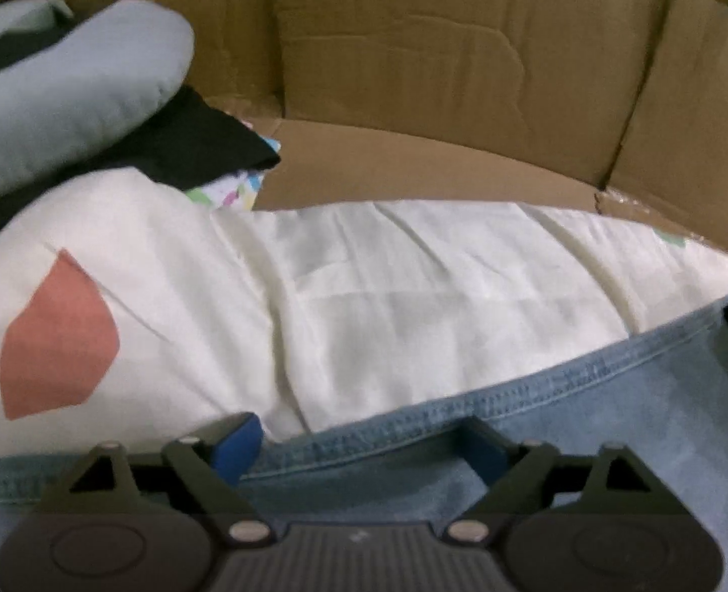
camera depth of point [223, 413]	12.3 cm
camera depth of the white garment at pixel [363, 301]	15.0 cm
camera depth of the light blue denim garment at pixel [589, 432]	12.0 cm
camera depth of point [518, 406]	12.7 cm
